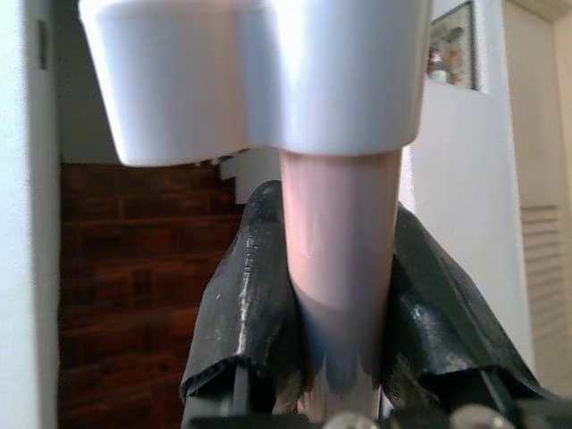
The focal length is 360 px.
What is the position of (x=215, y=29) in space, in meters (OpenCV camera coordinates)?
(-0.012, -0.031, 0.061)

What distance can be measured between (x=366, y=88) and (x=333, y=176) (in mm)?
17

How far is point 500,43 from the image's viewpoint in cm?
89.6

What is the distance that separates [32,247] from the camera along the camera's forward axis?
59.0 centimetres

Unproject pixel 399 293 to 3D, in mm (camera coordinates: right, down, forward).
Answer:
(19, 14, 61)

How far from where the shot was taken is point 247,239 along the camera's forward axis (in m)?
0.065

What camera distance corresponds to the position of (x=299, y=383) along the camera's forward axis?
0.208ft

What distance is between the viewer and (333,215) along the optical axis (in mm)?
54

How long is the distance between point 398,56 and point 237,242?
4.2 cm

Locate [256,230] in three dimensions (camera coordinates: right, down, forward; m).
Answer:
(-0.005, 0.004, 0.067)

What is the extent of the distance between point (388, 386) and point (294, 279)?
28 mm

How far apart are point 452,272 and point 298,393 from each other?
1.35 inches

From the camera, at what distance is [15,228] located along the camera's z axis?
0.575 meters

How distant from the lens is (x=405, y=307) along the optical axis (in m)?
0.059

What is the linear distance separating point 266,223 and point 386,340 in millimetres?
30

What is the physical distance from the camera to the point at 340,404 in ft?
0.219

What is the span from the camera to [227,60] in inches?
2.51
